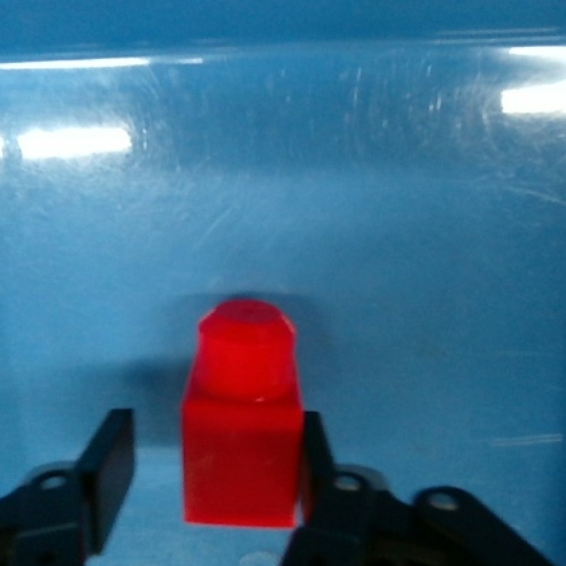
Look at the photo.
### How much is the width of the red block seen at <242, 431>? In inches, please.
1.2 inches

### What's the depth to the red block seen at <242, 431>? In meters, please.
0.131 meters

